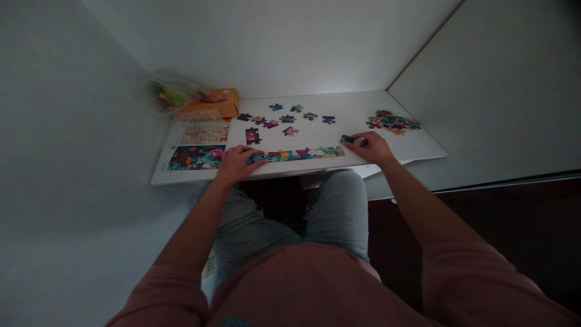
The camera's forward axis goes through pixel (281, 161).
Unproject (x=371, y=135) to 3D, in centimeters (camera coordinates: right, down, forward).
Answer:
(26.1, -10.1, 40.7)

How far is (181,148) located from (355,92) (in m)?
0.742

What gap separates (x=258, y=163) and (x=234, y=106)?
0.300 metres

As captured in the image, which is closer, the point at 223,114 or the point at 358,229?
the point at 358,229

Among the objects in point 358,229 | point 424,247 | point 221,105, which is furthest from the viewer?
point 221,105

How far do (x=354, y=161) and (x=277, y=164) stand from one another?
9.15 inches

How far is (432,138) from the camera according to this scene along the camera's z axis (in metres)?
0.467

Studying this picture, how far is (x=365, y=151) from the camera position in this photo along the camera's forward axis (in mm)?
407

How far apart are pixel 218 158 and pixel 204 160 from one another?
0.040 m

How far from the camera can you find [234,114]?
1.684ft

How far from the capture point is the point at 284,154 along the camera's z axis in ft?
1.425

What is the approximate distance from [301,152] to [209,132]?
322 mm

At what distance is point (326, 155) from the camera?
43.1 centimetres

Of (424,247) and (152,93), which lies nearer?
(424,247)

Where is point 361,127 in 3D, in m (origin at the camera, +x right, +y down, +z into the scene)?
(0.284, -0.158, 0.497)

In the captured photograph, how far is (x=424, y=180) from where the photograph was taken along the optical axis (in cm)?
45.4

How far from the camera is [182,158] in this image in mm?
428

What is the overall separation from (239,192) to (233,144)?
22.9 cm

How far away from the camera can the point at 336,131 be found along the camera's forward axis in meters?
0.484

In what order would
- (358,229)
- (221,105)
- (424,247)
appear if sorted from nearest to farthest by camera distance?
(424,247), (358,229), (221,105)

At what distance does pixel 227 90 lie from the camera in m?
0.515

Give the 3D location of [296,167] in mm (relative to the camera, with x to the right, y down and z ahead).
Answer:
(44, 21, 412)
